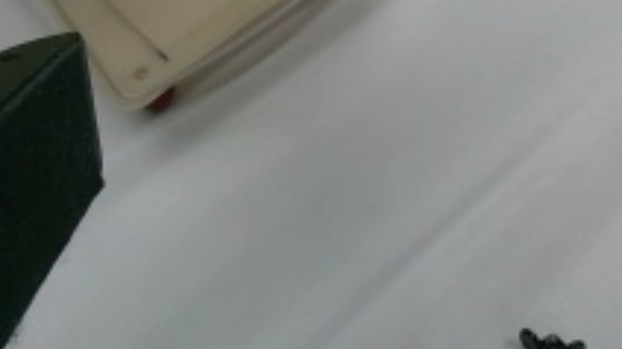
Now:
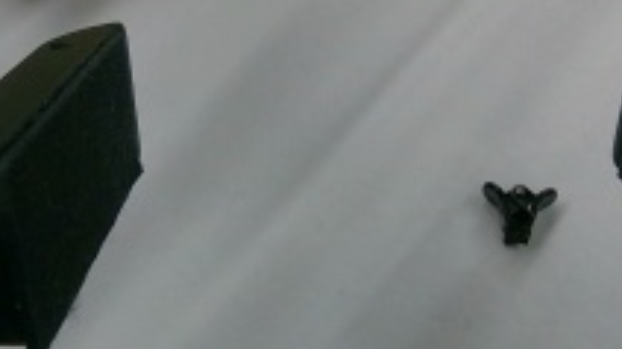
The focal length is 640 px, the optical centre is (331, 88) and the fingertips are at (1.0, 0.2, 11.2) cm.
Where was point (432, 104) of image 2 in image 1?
[480, 254]
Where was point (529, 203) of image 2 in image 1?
out of view
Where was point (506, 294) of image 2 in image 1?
out of view
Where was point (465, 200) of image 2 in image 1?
[503, 344]
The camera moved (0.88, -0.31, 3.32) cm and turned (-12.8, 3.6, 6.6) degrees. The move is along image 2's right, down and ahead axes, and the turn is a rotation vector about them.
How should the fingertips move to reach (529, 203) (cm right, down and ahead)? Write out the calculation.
In image 1: out of view, so can't triangulate
Depth ≈ 14.3 cm
Right of the camera = (x - centre x) · depth / focal length = (529 - 331) · 14.3 / 640 = 4.4 cm
Down from the camera = (y - centre y) · depth / focal length = (203 - 88) · 14.3 / 640 = 2.6 cm
From the fingertips = (right, down, depth) - fingertips = (4.4, 2.6, 14.3) - (1.0, 0.2, 11.2) = (3.4, 2.4, 3.1) cm
Between the fingers? no
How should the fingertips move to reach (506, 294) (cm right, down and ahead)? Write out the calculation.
In image 1: out of view, so can't triangulate
Depth ≈ 14.4 cm
Right of the camera = (x - centre x) · depth / focal length = (506 - 331) · 14.4 / 640 = 3.9 cm
Down from the camera = (y - centre y) · depth / focal length = (294 - 88) · 14.4 / 640 = 4.6 cm
From the fingertips = (right, down, depth) - fingertips = (3.9, 4.6, 14.4) - (1.0, 0.2, 11.2) = (2.9, 4.4, 3.2) cm
Between the fingers? no
